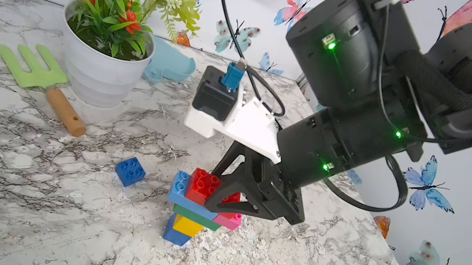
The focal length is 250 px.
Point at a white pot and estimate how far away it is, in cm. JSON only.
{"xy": [103, 77], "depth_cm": 37.3}
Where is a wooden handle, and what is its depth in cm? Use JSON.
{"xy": [65, 112], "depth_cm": 37.4}
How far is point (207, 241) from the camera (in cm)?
41.3
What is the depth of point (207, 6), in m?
0.656
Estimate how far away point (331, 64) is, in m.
0.157
